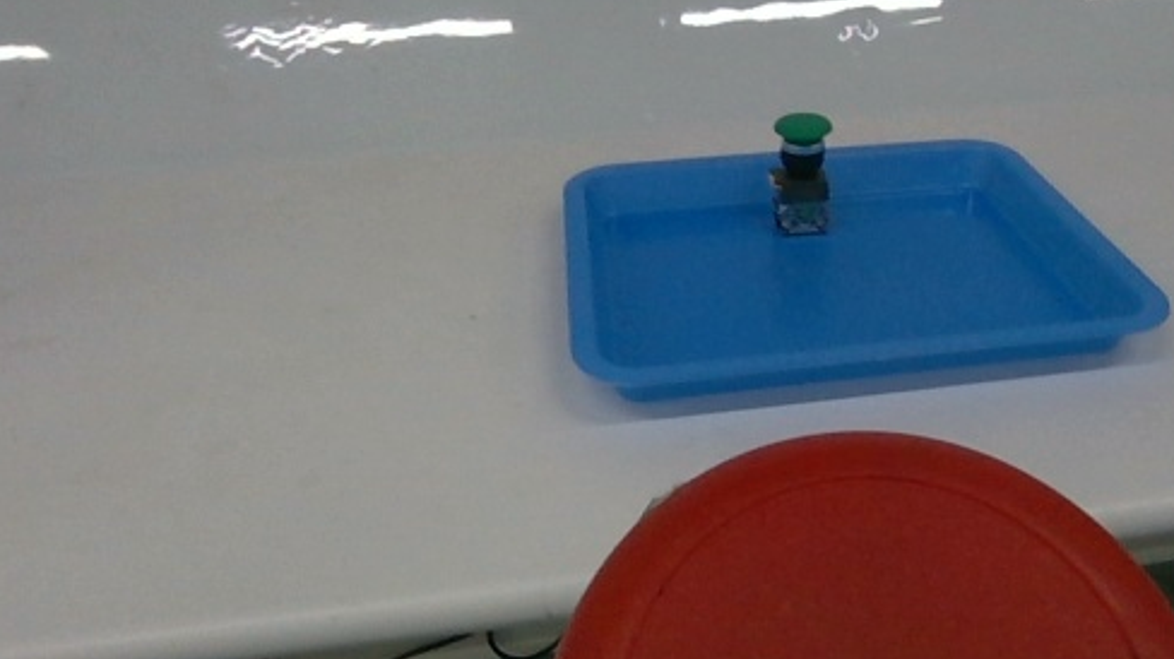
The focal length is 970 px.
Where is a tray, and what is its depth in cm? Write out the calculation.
Pixel: (953, 258)
Opposite edges: (568, 286), (1113, 244)
Size in the image = sqrt((1113 - 568)^2 + (286 - 244)^2) = 547 px
Physical size ≈ 33.0 cm
Depth = focal length * physical size / size in the image = 970 * 33.0 / 547 = 58.5 cm
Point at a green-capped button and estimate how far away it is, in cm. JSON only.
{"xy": [802, 128], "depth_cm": 62.5}
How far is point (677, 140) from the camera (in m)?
0.823
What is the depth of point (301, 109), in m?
0.805
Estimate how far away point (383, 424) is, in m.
0.506
